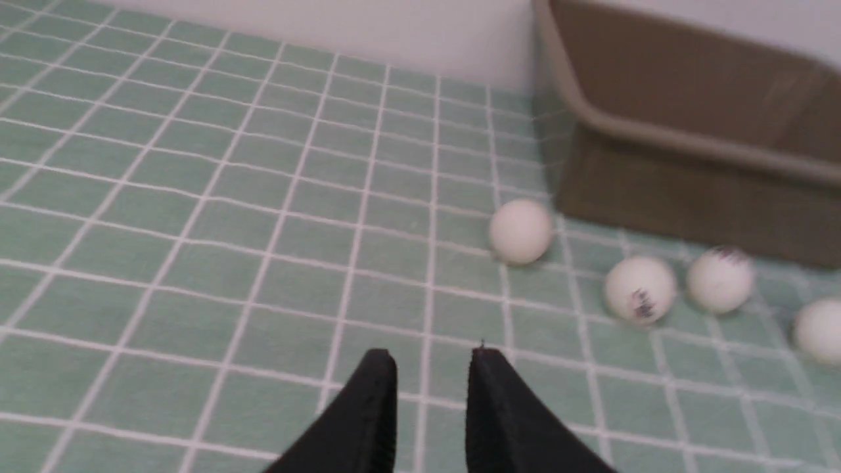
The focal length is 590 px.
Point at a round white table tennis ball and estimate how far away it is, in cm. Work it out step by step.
Location: (521, 222)
Edge pixels: (521, 198), (521, 264)
Apparent size = 264 − 198 = 66 px
Physical size ≈ 4.2 cm
Distance = focal length × physical size / apparent size = 590 × 4.2 / 66 = 37.5 cm
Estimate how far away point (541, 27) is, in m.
0.45
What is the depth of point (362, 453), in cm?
7.9
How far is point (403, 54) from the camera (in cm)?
55.6
